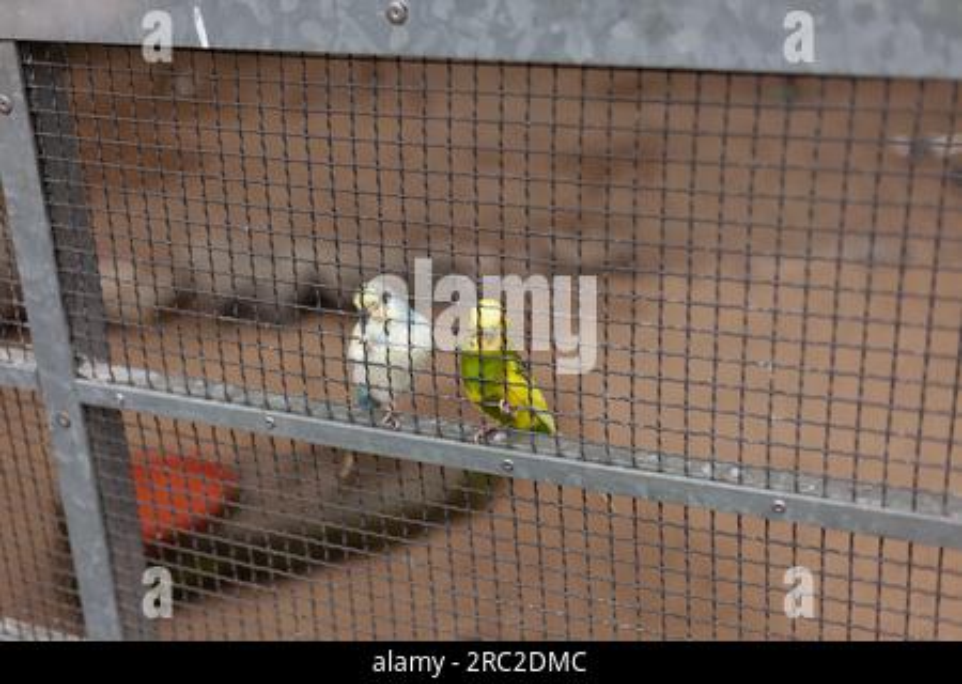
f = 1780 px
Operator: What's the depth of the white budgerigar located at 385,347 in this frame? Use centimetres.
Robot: 125.1 cm.
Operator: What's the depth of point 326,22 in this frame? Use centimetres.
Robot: 110.9 cm.
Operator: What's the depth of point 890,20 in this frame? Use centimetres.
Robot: 99.7 cm.
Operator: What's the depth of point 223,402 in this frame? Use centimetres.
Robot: 125.3 cm.
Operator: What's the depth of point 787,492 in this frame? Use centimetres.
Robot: 111.5 cm.
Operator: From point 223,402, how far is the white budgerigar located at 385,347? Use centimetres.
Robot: 12.1 cm.
